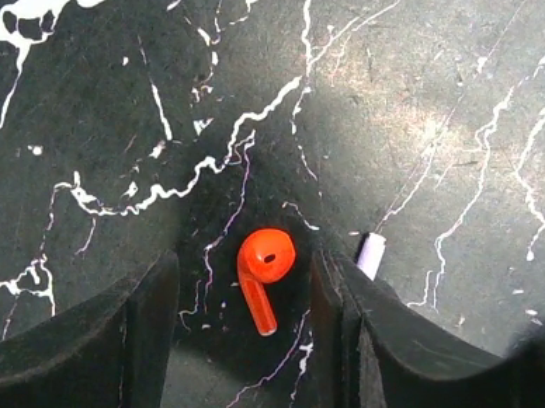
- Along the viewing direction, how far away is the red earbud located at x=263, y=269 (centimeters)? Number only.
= 16.2
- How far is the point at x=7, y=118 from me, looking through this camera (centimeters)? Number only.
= 16.9
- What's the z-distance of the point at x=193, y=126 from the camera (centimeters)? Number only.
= 16.6
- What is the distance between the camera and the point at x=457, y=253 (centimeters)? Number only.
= 16.7
